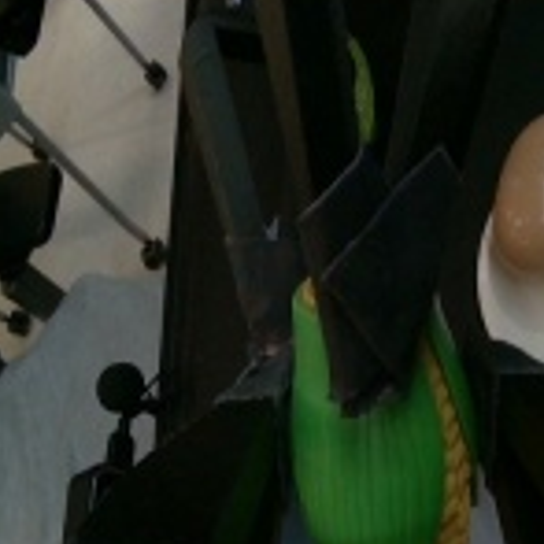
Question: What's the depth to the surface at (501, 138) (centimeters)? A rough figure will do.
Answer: The surface at (501, 138) sits about 30 centimeters away.

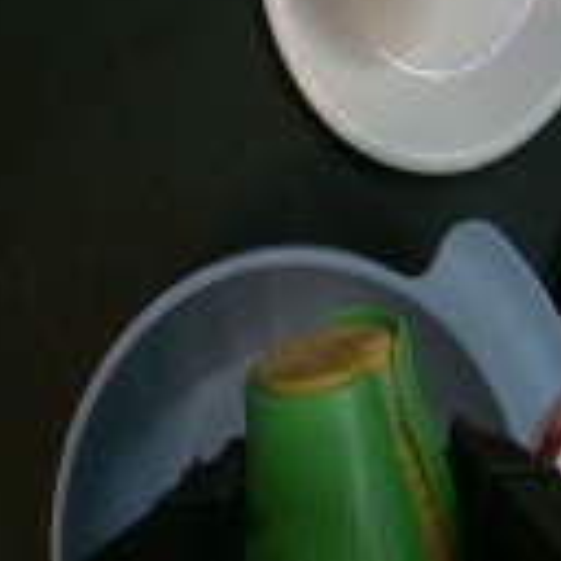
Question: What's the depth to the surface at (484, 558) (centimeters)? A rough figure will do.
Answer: The surface at (484, 558) sits about 12 centimeters away.

